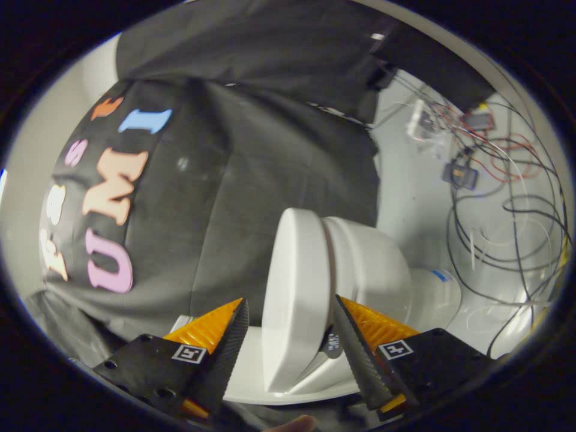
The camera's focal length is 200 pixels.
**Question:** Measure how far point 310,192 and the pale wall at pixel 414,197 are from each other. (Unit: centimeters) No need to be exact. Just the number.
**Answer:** 43

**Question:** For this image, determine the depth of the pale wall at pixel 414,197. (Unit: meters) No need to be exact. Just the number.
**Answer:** 0.59

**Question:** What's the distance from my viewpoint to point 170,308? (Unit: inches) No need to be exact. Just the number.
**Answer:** 25

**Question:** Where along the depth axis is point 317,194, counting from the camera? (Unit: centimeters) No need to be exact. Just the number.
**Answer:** 84

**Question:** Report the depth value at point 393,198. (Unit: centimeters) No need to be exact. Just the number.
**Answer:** 72

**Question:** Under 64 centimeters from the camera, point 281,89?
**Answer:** No.

